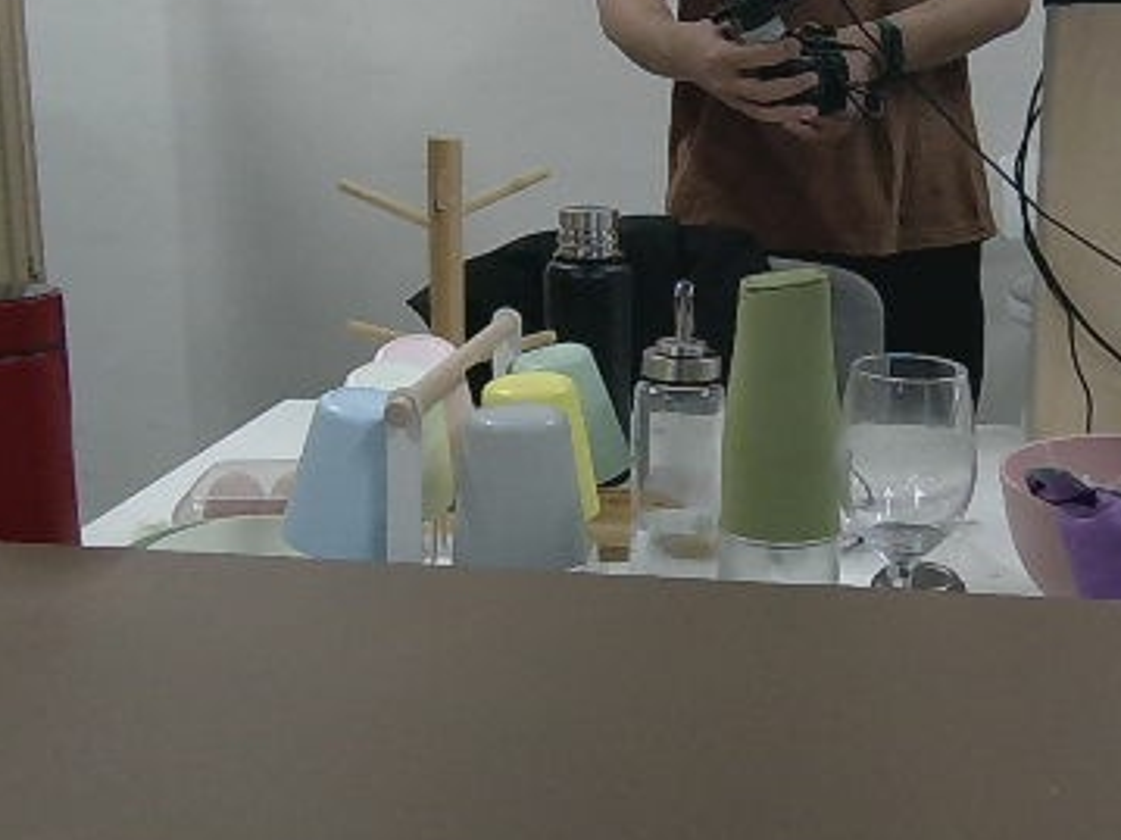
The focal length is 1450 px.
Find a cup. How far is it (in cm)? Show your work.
Position in the image: (516, 448)
Edge pixels: (460, 484), (579, 484)
Apparent size = 579 − 460 = 119 px
Real size ≈ 6.4 cm
Depth = focal length × real size ÷ apparent size = 1450 × 6.4 ÷ 119 = 78.0 cm
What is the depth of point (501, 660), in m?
0.618
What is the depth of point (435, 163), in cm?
103.4
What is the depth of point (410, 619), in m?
0.659
